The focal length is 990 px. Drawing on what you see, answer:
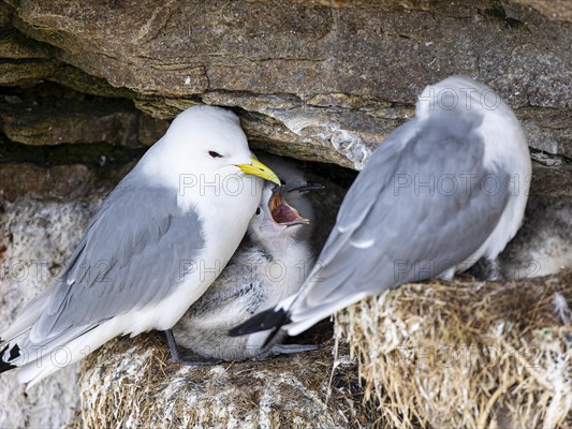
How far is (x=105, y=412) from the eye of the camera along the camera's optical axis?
3.97 metres

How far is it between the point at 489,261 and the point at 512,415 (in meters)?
0.57

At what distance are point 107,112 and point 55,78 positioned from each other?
0.28m

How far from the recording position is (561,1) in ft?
9.07

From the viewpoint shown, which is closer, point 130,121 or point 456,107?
point 456,107

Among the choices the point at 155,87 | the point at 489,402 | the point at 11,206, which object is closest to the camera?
the point at 489,402

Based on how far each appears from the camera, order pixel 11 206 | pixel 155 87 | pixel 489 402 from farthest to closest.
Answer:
1. pixel 11 206
2. pixel 155 87
3. pixel 489 402

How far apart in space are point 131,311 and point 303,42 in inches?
47.8

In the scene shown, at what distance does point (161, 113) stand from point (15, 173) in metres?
0.87

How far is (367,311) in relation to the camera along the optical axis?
3233 millimetres

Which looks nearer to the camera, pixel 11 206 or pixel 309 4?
pixel 309 4

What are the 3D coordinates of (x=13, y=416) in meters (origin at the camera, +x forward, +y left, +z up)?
(4.61, 1.28, -0.95)

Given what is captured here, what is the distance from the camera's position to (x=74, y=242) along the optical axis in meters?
4.62

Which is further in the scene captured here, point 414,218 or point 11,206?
point 11,206

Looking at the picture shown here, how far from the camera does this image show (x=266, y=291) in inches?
159

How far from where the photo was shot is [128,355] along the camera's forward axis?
408cm

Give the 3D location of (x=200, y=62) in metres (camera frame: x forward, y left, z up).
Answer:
(3.70, 0.32, 0.57)

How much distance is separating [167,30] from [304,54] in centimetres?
51

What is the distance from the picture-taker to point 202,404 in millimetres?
3726

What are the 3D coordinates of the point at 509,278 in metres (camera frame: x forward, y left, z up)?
(3.52, -0.80, -0.23)

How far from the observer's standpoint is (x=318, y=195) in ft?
14.9

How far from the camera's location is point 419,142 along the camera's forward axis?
331 centimetres

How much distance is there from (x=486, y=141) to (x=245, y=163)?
93 cm
